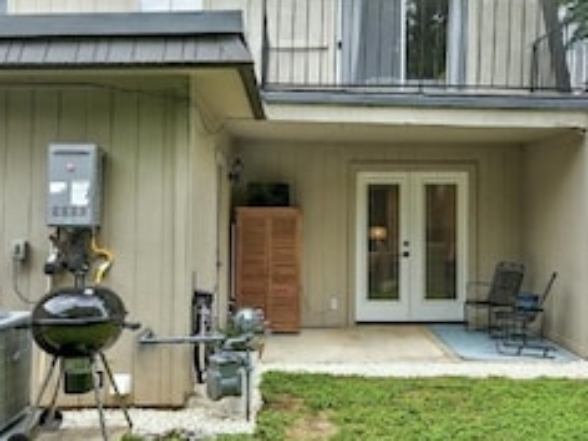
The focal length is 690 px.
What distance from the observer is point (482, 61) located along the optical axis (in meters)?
8.82

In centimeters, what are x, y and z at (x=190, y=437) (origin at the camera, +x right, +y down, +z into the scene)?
(-67, 141, 448)

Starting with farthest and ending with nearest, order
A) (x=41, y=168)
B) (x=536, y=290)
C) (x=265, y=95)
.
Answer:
(x=536, y=290) → (x=265, y=95) → (x=41, y=168)

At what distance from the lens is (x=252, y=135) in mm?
9299

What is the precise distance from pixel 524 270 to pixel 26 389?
665 centimetres

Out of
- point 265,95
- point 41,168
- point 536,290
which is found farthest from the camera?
point 536,290

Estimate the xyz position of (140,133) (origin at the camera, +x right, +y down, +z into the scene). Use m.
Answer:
(-1.16, -0.66, 5.24)

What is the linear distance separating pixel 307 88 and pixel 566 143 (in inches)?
122

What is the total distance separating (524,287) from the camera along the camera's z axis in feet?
30.7

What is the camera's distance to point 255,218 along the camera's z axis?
9174mm

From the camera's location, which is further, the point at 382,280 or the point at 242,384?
the point at 382,280

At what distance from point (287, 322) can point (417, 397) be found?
361 cm

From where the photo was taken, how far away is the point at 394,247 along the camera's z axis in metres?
9.91

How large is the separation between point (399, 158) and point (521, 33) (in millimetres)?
2276

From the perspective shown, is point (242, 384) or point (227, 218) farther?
point (227, 218)

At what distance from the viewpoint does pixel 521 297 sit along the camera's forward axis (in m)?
8.08

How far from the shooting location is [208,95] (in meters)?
5.81

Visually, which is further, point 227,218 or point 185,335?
point 227,218

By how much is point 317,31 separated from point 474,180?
3.10m

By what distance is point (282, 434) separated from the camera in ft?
15.3

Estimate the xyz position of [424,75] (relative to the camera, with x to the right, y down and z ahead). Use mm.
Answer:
(1656, -1827, 8796)

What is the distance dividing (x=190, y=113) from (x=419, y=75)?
13.8 ft

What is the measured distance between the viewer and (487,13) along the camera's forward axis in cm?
887
